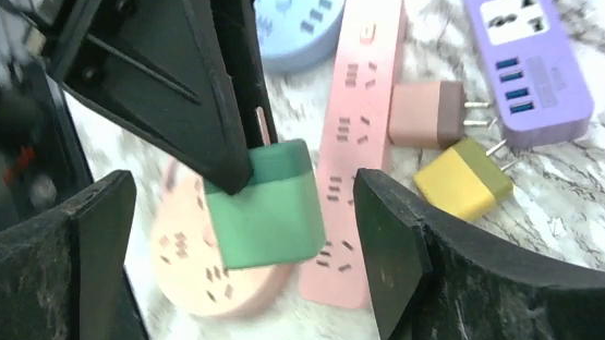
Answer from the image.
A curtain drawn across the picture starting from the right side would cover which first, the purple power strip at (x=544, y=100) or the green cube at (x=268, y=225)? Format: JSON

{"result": "the purple power strip"}

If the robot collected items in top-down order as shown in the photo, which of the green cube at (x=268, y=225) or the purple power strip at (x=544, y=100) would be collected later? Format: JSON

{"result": "the green cube"}

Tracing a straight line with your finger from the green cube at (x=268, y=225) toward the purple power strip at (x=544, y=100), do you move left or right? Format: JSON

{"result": "right"}

